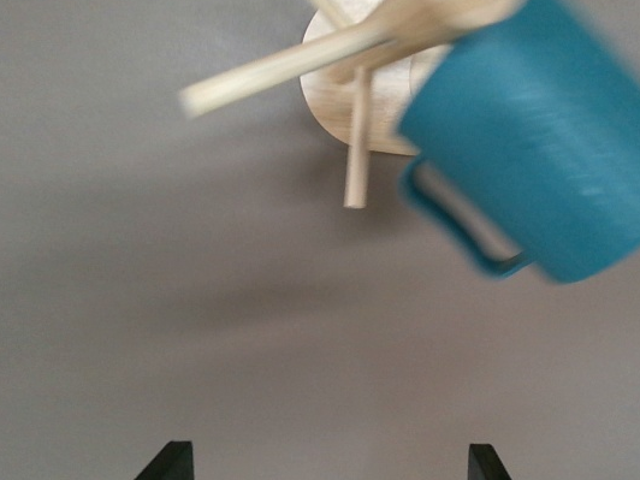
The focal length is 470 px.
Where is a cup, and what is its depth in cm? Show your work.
Location: (533, 120)
Edge pixels: (448, 55), (628, 254)
Size in pixels = sqrt((628 - 448)**2 + (254 - 55)**2) = 268 px
Real size ~ 9.8 cm
Distance from the camera = focal length * real size / size in pixels = 470 * 9.8 / 268 = 17.2 cm
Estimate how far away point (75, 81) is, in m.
0.354
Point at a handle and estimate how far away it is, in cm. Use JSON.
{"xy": [498, 267], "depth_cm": 24.2}
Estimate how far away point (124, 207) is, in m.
0.390
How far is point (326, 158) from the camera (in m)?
0.407
